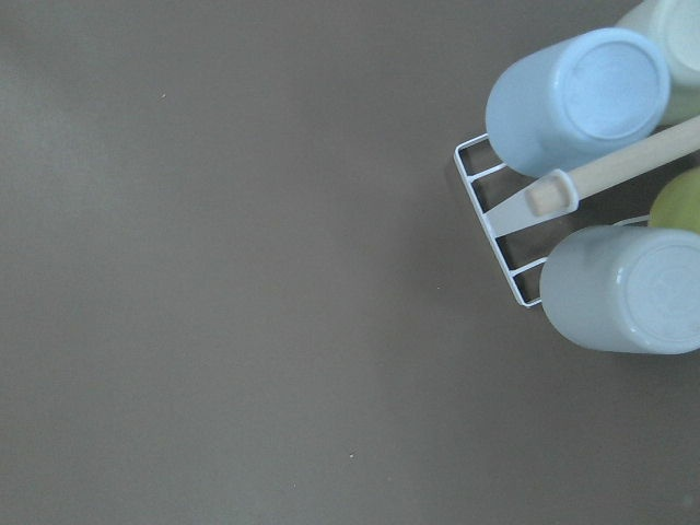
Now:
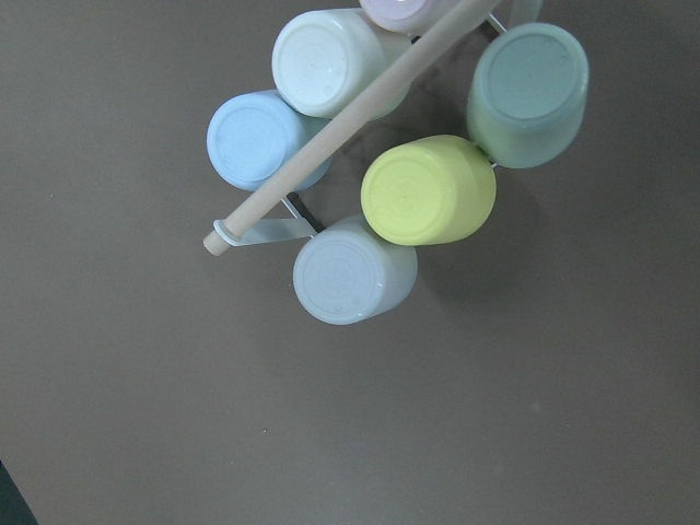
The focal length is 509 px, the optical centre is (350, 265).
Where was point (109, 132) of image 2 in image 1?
[270, 39]
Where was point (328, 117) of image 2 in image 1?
[698, 95]
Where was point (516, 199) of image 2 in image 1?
out of view
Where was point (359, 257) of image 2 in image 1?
out of view
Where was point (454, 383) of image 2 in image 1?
[601, 451]
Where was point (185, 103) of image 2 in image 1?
[379, 38]
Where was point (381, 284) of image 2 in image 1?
out of view
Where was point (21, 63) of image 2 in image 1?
out of view
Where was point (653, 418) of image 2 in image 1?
out of view
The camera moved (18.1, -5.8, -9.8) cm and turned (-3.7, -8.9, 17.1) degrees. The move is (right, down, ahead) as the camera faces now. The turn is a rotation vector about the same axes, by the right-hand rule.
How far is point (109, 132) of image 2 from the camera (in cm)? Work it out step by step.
In image 1: (270, 39)
Lens distortion: small
Corrected for the turn = (270, 39) rotated by (3.7, 8.9, -17.1) degrees = (279, 27)
Parallax in x = 279 - 109 = 170 px
Pixels from centre = 279 - 350 = -71 px
Depth = (focal length × move right - pixels from centre × move ahead) / parallax = (509 × 18.1 - (-71) × (-9.8)) / 170 = (9212.9 - 695.8) / 170 = 8517.1 / 170 = 50.1 cm
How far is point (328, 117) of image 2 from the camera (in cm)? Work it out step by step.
In image 1: (698, 95)
Lens distortion: small
Corrected for the turn = (698, 95) rotated by (3.7, 8.9, -17.1) degrees = (757, -90)
Parallax in x = 757 - 328 = 429 px
Pixels from centre = 757 - 350 = 407 px
Depth = (focal length × move right - pixels from centre × move ahead) / parallax = (509 × 18.1 - 407 × (-9.8)) / 429 = (9212.9 - (-3988.6)) / 429 = 13201.5 / 429 = 30.8 cm
